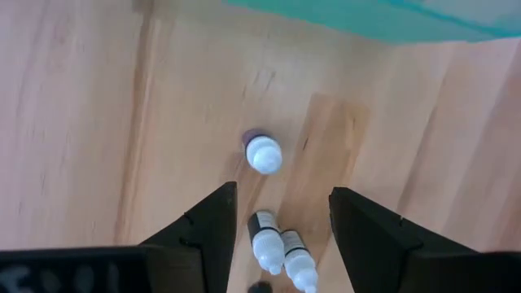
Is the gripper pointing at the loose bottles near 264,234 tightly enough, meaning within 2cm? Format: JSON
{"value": false}
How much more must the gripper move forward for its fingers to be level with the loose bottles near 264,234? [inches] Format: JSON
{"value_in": 1.1}
